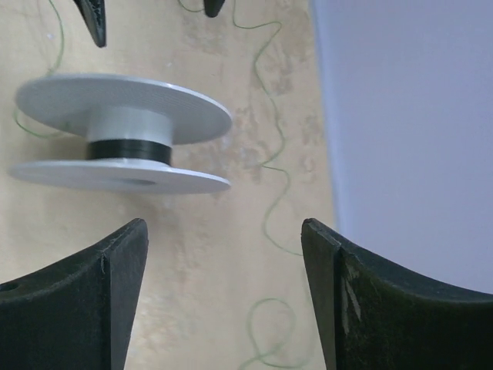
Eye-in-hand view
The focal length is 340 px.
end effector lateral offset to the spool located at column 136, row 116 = Left by 75 millimetres
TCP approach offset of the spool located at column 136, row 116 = 142 millimetres
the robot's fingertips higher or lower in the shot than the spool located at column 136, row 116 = Lower
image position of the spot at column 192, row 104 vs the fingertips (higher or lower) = Higher
